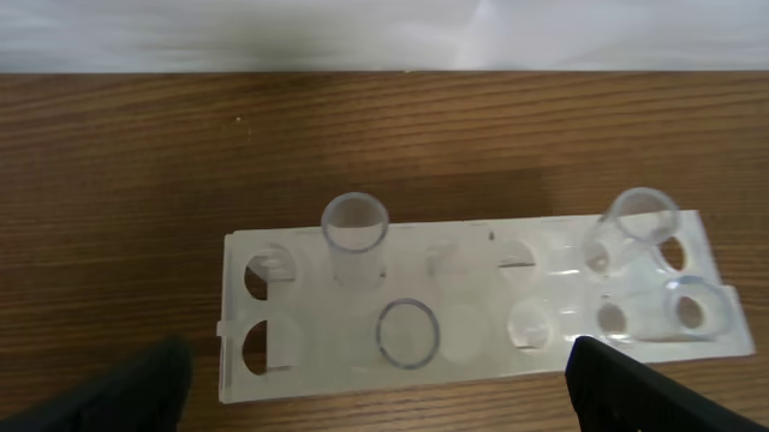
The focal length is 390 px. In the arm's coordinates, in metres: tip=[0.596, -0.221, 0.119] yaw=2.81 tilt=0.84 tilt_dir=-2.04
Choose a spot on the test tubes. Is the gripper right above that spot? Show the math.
Test tubes: pixel (407, 333)
Spot straight below the gripper: (366, 361)
Offset right in the image ≈ 0.014 m
Offset up in the image ≈ 0.010 m
Image right, in the arm's axes = (cos(yaw), sin(yaw)) = (cos(2.81), sin(2.81)) = (-0.946, 0.326)
Image up, in the arm's axes = (-sin(yaw), cos(yaw)) = (-0.326, -0.946)
Move = offset right × image right + offset up × image up = 0.014 × (-0.946, 0.326) + 0.010 × (-0.326, -0.946) = (-0.017, -0.005) m
Target = tip + move = (0.596, -0.221) + (-0.017, -0.005) = (0.579, -0.226) m
Distance to move = √((-0.017)² + (-0.005)²) = 0.018 m
Lined up (within 0.02 m)? 0.018 < 0.02, so yes
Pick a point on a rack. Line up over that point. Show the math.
Rack: pixel (481, 299)
Spot straight below the gripper: (366, 361)
Offset right in the image ≈ 0.040 m
Offset up in the image ≈ 0.022 m
Image right, in the arm's axes = (cos(yaw), sin(yaw)) = (cos(2.81), sin(2.81)) = (-0.946, 0.326)
Image up, in the arm's axes = (-sin(yaw), cos(yaw)) = (-0.326, -0.946)
Move = offset right × image right + offset up × image up = 0.040 × (-0.946, 0.326) + 0.022 × (-0.326, -0.946) = (-0.045, -0.008) m
Target = tip + move = (0.596, -0.221) + (-0.045, -0.008) = (0.551, -0.229) m
Distance to move = √((-0.045)² + (-0.008)²) = 0.046 m
Lined up before the move (within 0.02 m)? 0.046 ≥ 0.02, so no
